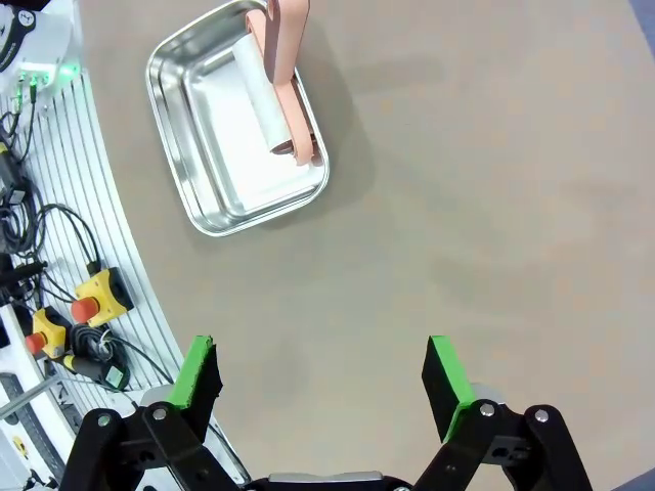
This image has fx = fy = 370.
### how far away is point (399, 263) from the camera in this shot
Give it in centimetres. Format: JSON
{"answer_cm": 32.6}

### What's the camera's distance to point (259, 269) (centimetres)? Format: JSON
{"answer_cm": 35.3}

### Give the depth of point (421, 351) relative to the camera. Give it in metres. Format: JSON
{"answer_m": 0.339}

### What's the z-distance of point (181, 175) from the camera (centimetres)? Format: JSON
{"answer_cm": 29.3}

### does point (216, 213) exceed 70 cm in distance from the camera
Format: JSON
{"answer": false}

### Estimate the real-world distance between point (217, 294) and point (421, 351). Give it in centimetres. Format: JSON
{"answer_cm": 21.1}

